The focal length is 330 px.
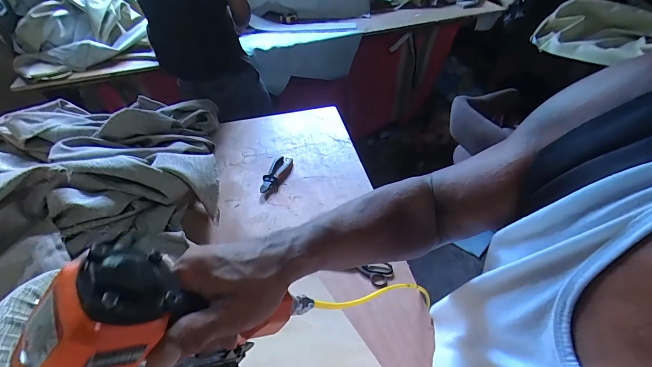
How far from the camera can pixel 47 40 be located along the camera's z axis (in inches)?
54.82

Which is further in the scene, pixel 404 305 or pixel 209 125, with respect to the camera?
pixel 209 125

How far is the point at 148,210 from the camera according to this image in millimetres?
782

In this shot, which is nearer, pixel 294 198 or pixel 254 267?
pixel 254 267

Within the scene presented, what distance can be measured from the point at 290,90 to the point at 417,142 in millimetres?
851

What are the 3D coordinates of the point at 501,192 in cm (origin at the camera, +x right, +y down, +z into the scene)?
(16.1, 0.8, 30.0)

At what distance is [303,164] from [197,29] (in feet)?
2.215

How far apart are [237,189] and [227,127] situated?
30.1 cm

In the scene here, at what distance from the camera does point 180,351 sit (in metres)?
0.219

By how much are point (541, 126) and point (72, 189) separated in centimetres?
84.6

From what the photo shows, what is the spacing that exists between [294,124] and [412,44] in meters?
0.933

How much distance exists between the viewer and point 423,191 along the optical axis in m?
0.372

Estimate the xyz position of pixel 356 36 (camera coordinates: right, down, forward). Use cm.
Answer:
(14.8, -70.8, 157.5)

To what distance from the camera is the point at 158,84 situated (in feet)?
5.152

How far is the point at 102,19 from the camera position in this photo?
4.916 ft

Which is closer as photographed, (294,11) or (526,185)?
(526,185)

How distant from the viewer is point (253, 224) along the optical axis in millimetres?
879

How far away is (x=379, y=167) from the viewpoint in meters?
1.989

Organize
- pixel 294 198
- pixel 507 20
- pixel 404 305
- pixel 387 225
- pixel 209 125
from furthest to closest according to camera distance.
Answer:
pixel 507 20, pixel 209 125, pixel 294 198, pixel 404 305, pixel 387 225

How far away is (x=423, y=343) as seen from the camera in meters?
0.646

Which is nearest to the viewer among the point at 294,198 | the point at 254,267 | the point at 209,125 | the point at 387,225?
the point at 254,267

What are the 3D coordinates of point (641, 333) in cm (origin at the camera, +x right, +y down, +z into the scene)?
(17.4, 8.3, 18.0)

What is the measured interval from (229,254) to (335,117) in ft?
3.215
